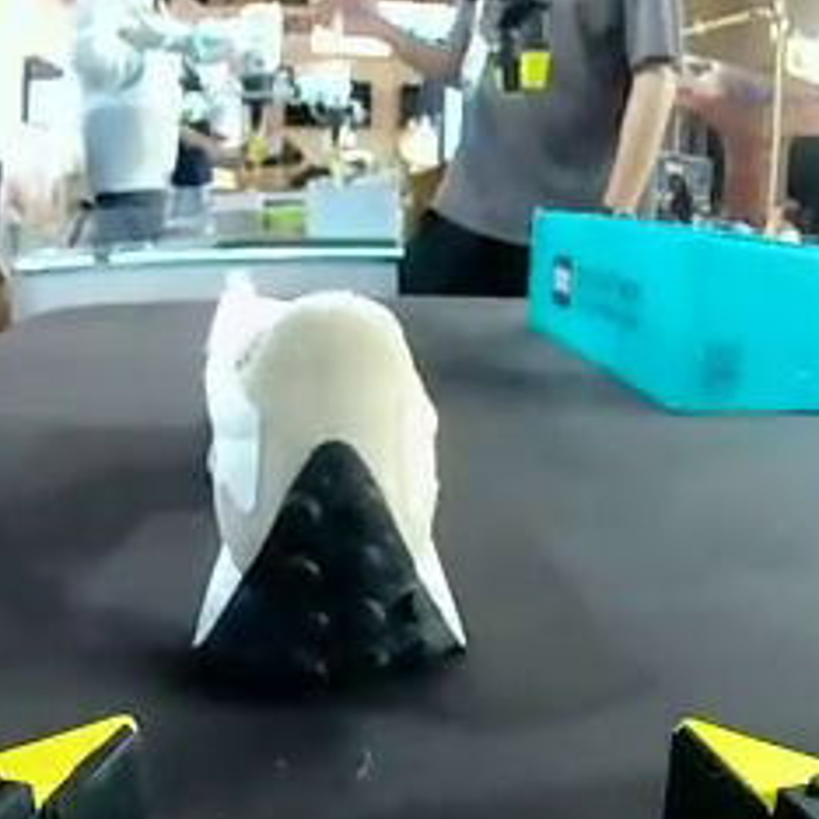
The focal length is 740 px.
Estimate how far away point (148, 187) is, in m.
2.052
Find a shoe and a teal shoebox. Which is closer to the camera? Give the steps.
Shoe: pixel (330, 593), depth ≈ 22.0 cm
Teal shoebox: pixel (726, 323), depth ≈ 52.8 cm
Compare the depths: 22.0 < 52.8
Closer to the camera: shoe
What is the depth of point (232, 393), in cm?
23.0
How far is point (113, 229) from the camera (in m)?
2.065
